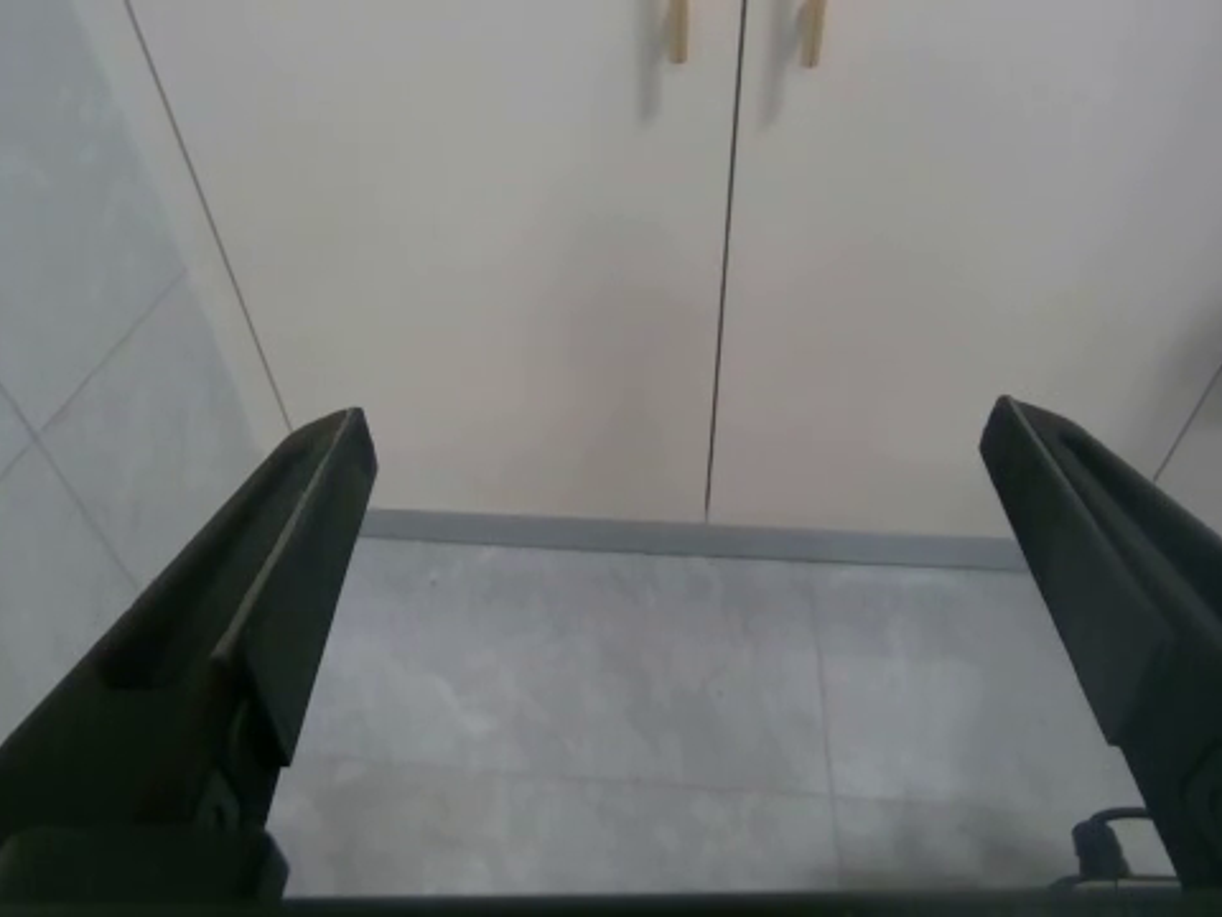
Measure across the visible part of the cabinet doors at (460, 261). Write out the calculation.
Real size ≈ 40.7 cm
Endpoints: (230, 261), (721, 261)
Size in pixels = 721 − 230 = 491 px
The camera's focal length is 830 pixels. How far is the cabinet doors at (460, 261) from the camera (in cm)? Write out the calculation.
Distance = focal length × real size / size in pixels = 830 × 40.7 / 491 = 68.8 cm
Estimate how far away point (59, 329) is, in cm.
54.6
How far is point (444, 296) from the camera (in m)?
0.69
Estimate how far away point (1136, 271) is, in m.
0.62
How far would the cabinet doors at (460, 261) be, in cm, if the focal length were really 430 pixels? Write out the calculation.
Distance = focal length × real size / size in pixels = 430 × 40.7 / 491 = 35.6 cm
